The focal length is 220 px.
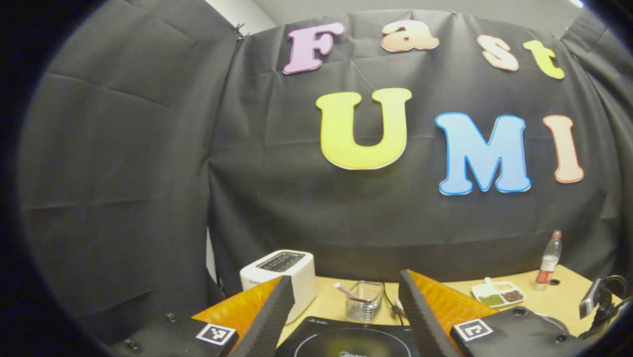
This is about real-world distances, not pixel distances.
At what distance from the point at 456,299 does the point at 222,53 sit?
144.8cm

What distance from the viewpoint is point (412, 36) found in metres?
0.75

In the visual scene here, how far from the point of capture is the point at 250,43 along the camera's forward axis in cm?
109.4

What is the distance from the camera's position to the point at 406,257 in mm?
684

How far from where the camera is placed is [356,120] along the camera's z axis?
78.3 cm

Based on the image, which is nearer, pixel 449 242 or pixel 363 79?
pixel 449 242

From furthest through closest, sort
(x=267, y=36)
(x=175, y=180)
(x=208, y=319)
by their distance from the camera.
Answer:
(x=267, y=36) → (x=175, y=180) → (x=208, y=319)

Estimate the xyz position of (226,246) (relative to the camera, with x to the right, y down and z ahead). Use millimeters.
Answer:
(-415, 345, 903)

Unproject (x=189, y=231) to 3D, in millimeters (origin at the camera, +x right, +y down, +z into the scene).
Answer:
(-521, 237, 766)

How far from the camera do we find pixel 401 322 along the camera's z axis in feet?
1.44

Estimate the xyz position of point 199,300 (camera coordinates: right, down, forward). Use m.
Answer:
(-0.513, 0.574, 0.704)

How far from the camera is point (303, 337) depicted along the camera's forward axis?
35.7 centimetres

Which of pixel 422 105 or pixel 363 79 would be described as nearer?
pixel 422 105

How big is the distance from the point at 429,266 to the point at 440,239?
0.12m

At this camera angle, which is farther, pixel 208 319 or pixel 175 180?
pixel 175 180

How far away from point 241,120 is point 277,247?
0.65m

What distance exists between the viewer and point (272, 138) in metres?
0.88

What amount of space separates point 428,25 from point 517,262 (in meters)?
1.27

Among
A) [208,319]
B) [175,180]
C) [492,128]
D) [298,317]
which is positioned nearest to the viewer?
[208,319]

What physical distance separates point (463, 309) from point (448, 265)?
2.390 ft

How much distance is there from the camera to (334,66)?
860 mm

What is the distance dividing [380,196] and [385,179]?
0.07 m

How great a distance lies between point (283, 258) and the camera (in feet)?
1.94
